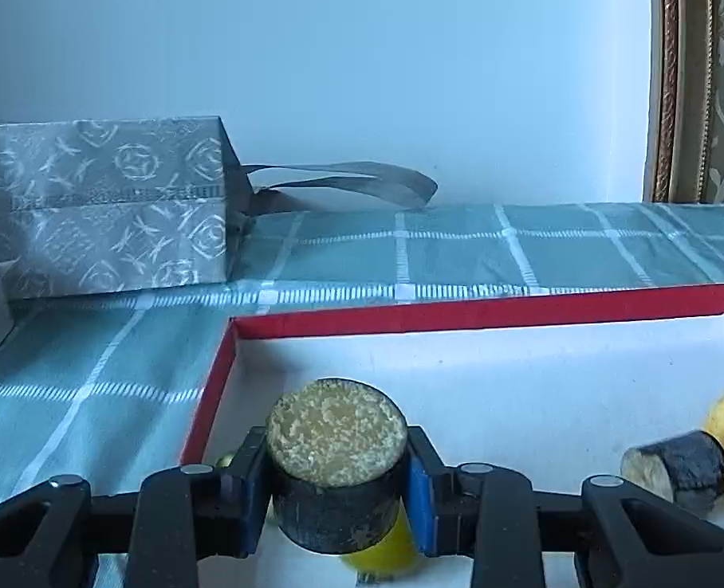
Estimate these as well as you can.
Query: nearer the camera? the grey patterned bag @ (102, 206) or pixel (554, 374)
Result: pixel (554, 374)
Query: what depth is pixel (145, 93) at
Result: roughly 0.653 m
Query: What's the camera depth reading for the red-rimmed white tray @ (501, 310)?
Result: roughly 0.322 m
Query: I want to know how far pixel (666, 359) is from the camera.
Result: roughly 0.306 m
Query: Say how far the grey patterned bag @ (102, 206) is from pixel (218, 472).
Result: roughly 0.349 m
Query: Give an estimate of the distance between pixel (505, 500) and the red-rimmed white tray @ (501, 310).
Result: roughly 0.238 m
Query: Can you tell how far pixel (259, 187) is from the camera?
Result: roughly 0.514 m
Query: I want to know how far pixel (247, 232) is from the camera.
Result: roughly 0.501 m
